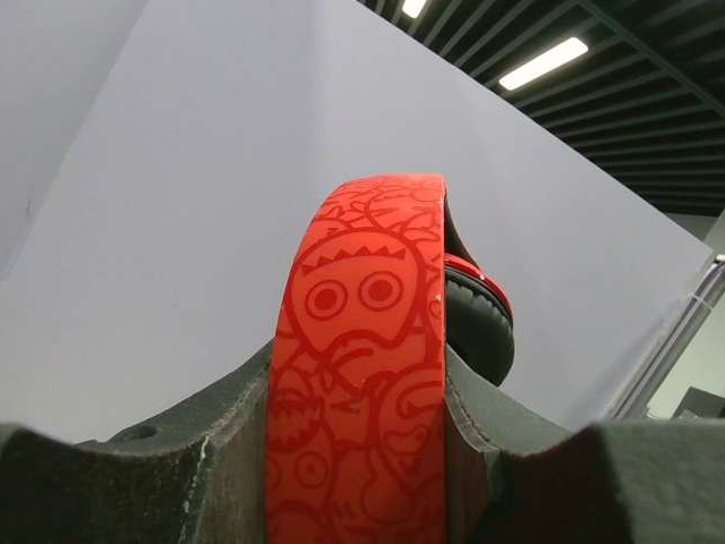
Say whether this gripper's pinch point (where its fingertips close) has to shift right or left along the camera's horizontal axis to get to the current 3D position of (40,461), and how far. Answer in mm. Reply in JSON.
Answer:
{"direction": "left", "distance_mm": 24}

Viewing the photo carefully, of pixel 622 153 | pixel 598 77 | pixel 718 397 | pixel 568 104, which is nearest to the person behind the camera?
pixel 718 397

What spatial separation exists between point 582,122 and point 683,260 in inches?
109.63

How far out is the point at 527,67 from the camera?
3.007m

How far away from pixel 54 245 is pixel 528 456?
3.017 ft

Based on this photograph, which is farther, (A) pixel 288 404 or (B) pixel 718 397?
(B) pixel 718 397

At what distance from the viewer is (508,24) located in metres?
2.780

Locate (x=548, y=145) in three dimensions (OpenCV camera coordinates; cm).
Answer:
(30.2, -20.4, 78.1)

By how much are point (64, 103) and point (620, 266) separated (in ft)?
2.973

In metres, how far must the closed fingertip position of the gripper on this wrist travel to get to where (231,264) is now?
0.703

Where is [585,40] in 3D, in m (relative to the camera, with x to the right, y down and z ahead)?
(1.163, -1.209, 2.505)

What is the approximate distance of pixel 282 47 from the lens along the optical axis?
748 mm

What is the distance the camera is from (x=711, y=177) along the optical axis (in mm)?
3011

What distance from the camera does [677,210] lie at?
359.1cm

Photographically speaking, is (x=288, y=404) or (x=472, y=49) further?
(x=472, y=49)

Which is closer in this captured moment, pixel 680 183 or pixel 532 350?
pixel 532 350

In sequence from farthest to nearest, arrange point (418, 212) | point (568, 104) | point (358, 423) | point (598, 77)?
point (568, 104), point (598, 77), point (418, 212), point (358, 423)

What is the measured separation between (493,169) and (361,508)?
75.6cm

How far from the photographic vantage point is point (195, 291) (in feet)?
2.713

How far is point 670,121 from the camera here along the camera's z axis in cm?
271.8

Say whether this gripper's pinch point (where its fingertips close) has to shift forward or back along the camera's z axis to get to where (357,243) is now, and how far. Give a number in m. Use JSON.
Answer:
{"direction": "back", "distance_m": 0.035}

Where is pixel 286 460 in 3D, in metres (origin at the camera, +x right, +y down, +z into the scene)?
(-0.015, 0.038, 0.098)

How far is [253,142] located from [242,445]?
74.9 cm

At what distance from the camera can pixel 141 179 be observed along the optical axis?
0.787 metres

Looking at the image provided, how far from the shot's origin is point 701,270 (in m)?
0.839

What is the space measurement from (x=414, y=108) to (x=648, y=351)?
0.602 meters

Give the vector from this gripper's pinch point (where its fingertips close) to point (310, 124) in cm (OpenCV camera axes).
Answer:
(-7.9, -25.1, 62.2)
